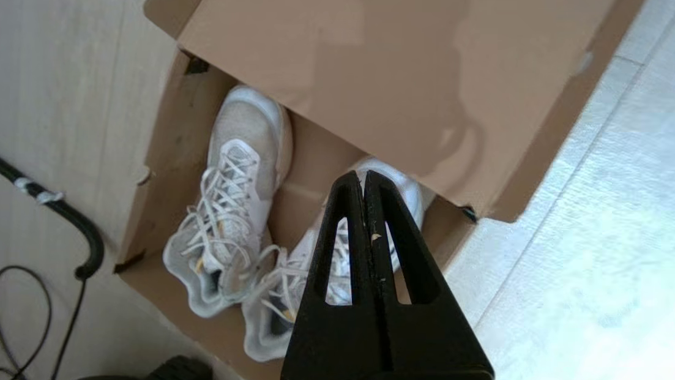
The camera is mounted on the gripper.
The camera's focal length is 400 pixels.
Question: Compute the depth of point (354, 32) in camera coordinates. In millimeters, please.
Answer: ~348 millimeters

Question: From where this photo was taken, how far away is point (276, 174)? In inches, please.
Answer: ~19.2 inches

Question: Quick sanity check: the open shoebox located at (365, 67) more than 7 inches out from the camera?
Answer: yes

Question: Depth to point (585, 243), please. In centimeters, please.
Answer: ~43.5 centimeters

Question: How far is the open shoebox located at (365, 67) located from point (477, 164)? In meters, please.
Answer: ~0.126 meters

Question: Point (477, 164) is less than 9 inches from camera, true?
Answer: no

